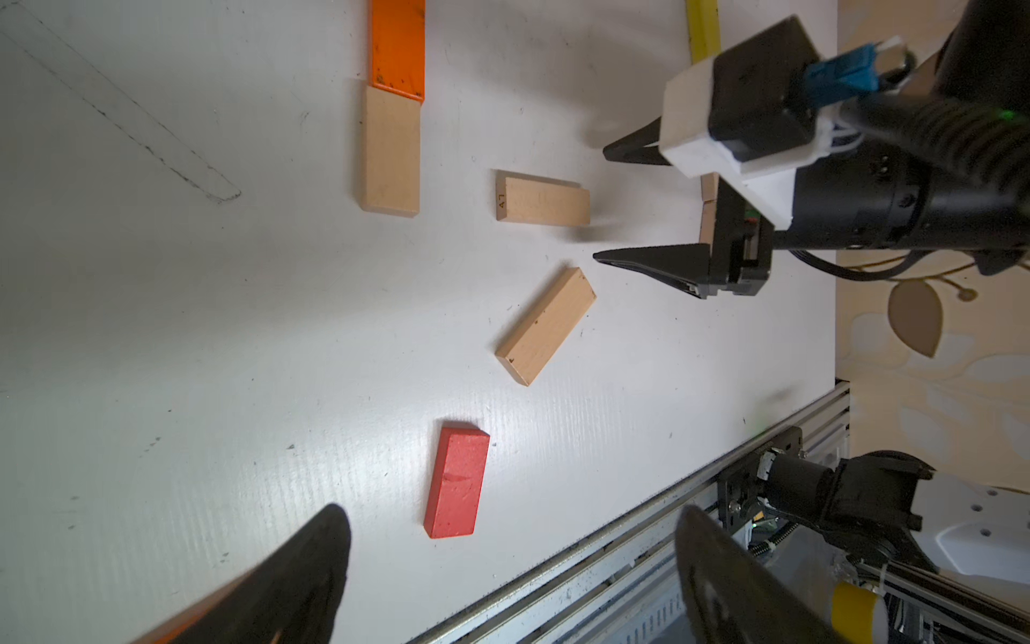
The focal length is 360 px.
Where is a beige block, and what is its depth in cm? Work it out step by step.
Location: (538, 336)
Opposite edges: (509, 372), (585, 277)
Span in pixels = √((585 - 509)² + (372 - 277)²) = 122 px
True span ≈ 8.8 cm
Depth = focal length × true span / span in pixels = 360 × 8.8 / 122 = 26.0 cm
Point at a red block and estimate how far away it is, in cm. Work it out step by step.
Location: (452, 508)
Opposite edges: (432, 478), (481, 488)
Span in pixels = √((481 - 432)² + (488 - 478)²) = 50 px
True span ≈ 3.2 cm
Depth = focal length × true span / span in pixels = 360 × 3.2 / 50 = 23.0 cm
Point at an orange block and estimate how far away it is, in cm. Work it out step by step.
Location: (391, 28)
Opposite edges: (369, 51), (424, 51)
Span in pixels = 424 - 369 = 55 px
True span ≈ 2.9 cm
Depth = focal length × true span / span in pixels = 360 × 2.9 / 55 = 19.0 cm
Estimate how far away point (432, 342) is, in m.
0.23
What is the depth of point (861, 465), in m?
0.37
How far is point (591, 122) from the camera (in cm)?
28.5
